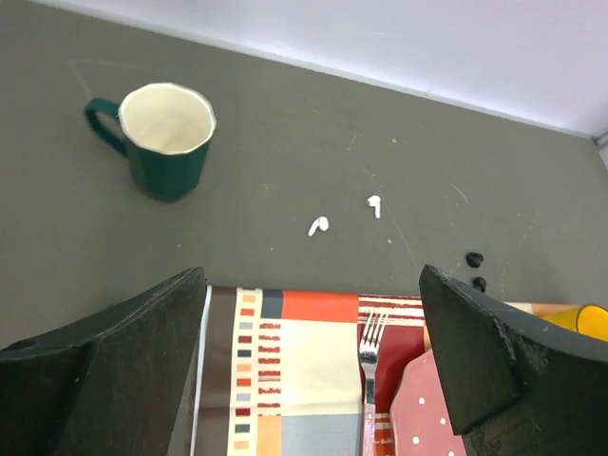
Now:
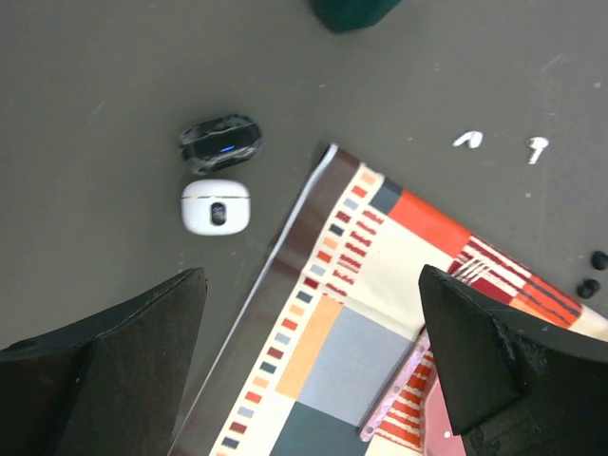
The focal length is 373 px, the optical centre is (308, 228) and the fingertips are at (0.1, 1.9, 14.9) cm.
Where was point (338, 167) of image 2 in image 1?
[220, 302]
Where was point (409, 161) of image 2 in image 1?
[279, 265]
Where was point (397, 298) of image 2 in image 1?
[328, 382]
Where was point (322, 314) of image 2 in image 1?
[266, 435]
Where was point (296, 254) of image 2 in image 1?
[218, 393]
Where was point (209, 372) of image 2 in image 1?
out of view
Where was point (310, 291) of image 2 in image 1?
[245, 420]
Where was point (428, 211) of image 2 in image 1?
[313, 296]
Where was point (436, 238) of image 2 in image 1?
[332, 315]
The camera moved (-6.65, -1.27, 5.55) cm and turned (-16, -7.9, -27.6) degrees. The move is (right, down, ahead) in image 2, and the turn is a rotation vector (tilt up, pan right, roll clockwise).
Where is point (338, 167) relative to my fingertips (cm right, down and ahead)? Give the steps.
Same point in image 1: (220, 302)
Lens distortion: small
With the camera's turn undone = (220, 302) rotated by (16, 7.9, 27.6) degrees = (272, 164)
Parallax in x = 272 - 338 = -66 px
Pixels from centre = 272 - 308 = -36 px
Depth = (focal length · move right - pixels from centre · move ahead) / parallax = (373 · (-6.65) - (-36) · 5.55) / (-66) = (-2480.45 - (-199.8)) / (-66) = -2280.65 / (-66) = 34.6 cm
Right of the camera = (x - centre x) · depth / focal length = (338 - 308) · 34.6 / 373 = 2.8 cm
Down from the camera = (y - centre y) · depth / focal length = (167 - 228) · 34.6 / 373 = -5.7 cm
From the fingertips = (right, down, depth) - fingertips = (2.8, -5.7, 34.6) - (0.1, 1.9, 14.9) = (2.7, -7.6, 19.7) cm
Between the fingers? no
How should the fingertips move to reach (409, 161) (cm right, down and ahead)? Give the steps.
Same point in image 1: (279, 265)
Lens distortion: small
With the camera's turn undone = (279, 265) rotated by (16, 7.9, 27.6) degrees = (340, 158)
Parallax in x = 340 - 409 = -69 px
Pixels from centre = 340 - 308 = 32 px
Depth = (focal length · move right - pixels from centre · move ahead) / parallax = (373 · (-6.65) - 32 · 5.55) / (-69) = (-2480.45 - 177.6) / (-69) = -2658.05 / (-69) = 38.5 cm
Right of the camera = (x - centre x) · depth / focal length = (409 - 308) · 38.5 / 373 = 10.4 cm
Down from the camera = (y - centre y) · depth / focal length = (161 - 228) · 38.5 / 373 = -6.9 cm
From the fingertips = (right, down, depth) - fingertips = (10.4, -6.9, 38.5) - (0.1, 1.9, 14.9) = (10.3, -8.8, 23.6) cm
Between the fingers? no
